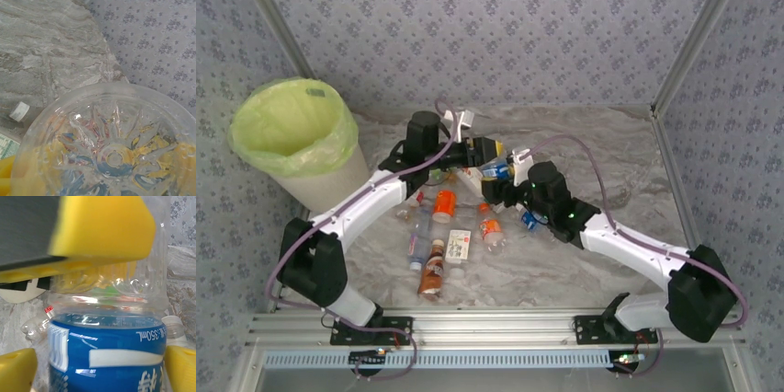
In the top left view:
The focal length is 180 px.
- Guess the length of the loose white cap at pixel (19, 110). No need to be exact.
- 3cm
- gripper aperture needed for the loose white cap at pixel (19, 110)? No need to be exact.
- 2cm
- How far does the camera sit from the loose white cap at pixel (19, 110)? No need to be exact.
- 29cm
